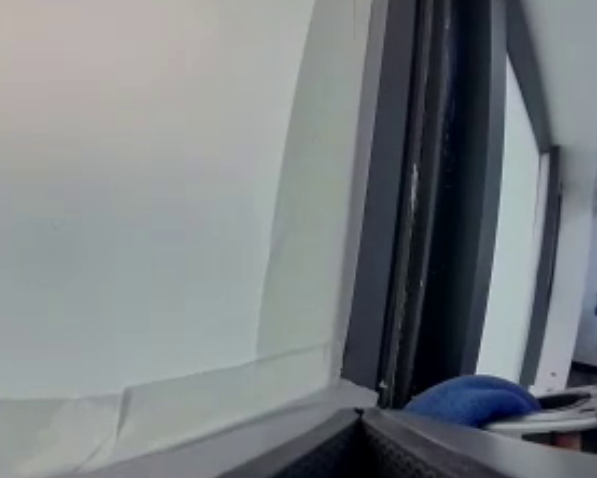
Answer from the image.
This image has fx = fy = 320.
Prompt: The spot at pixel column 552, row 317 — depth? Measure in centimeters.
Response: 201.0cm

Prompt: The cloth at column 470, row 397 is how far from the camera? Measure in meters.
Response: 0.165m

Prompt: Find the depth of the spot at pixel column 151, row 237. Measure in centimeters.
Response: 18.5cm

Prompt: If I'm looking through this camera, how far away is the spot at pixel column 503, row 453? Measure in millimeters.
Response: 60mm

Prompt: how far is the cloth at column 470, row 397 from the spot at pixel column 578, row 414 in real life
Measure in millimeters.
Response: 63mm

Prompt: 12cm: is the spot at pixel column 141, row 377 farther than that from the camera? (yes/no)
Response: yes

